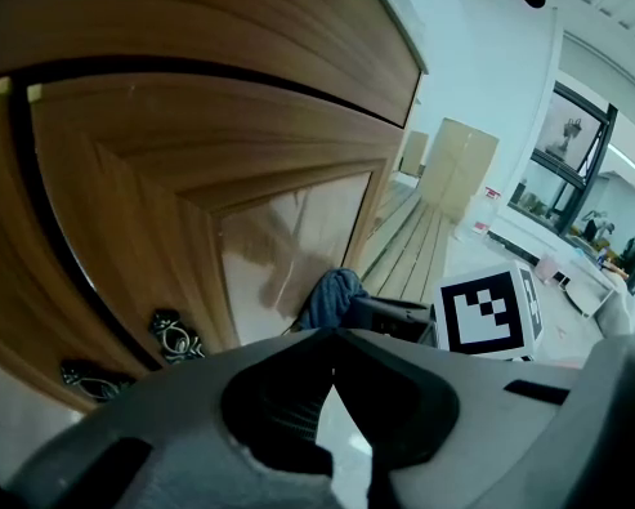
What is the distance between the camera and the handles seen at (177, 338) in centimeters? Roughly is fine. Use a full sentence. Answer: The estimated depth of the handles seen at (177, 338) from the camera is 8cm.
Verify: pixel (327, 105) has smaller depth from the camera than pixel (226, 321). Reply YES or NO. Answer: YES
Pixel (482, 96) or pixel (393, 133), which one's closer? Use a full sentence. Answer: Pixel (393, 133) and pixel (482, 96) differ in depth, and the closer of them is pixel (393, 133).
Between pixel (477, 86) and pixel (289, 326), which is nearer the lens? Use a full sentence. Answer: Depth-wise, of pixel (289, 326) and pixel (477, 86), the nearer is pixel (289, 326).
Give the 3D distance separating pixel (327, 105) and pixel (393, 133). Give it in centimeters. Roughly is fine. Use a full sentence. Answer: The real-world distance between pixel (327, 105) and pixel (393, 133) is approximately 12cm.
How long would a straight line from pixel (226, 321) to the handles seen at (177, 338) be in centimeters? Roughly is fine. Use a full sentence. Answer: The distance from pixel (226, 321) to the handles seen at (177, 338) is 4cm.
